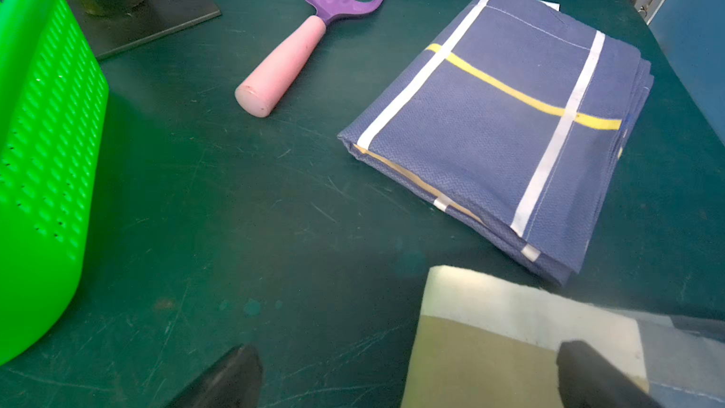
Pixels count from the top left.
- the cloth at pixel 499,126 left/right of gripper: Right
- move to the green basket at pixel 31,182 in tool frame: Left: 173 millimetres / up: 25 millimetres / forward: 70 millimetres
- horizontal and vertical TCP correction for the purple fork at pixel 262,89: Left: 103 millimetres / up: 46 millimetres
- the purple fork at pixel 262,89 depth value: 233 millimetres
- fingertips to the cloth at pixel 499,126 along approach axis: 175 millimetres
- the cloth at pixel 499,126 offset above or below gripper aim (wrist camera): Up: 21 millimetres
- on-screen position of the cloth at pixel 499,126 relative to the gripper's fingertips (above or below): Above
